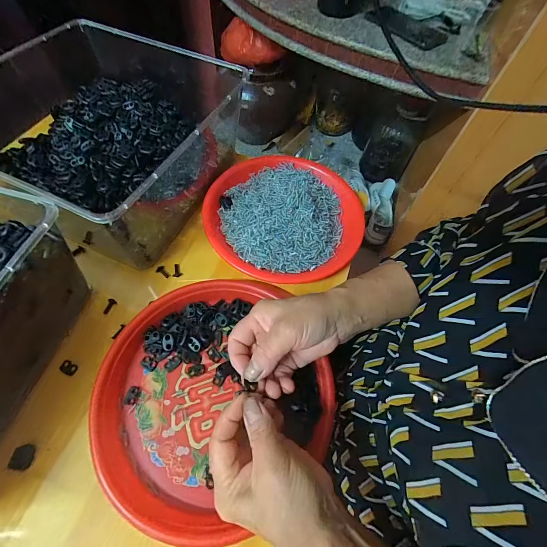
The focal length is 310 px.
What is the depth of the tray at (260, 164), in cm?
45.0
